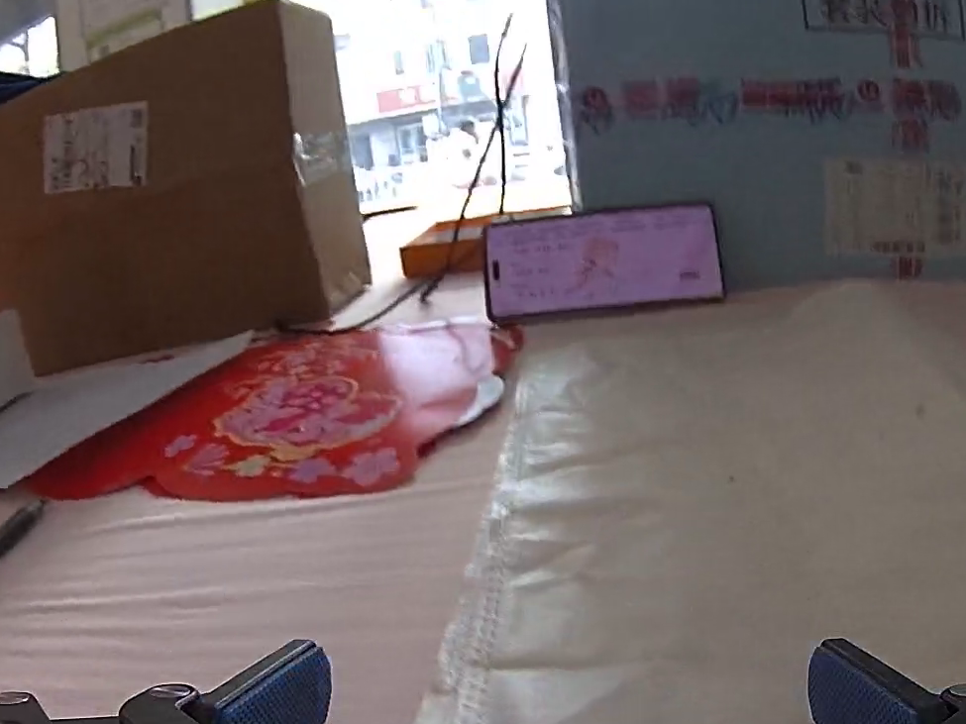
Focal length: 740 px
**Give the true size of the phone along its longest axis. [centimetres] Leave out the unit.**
16.2

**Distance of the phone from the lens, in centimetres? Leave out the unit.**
49.1

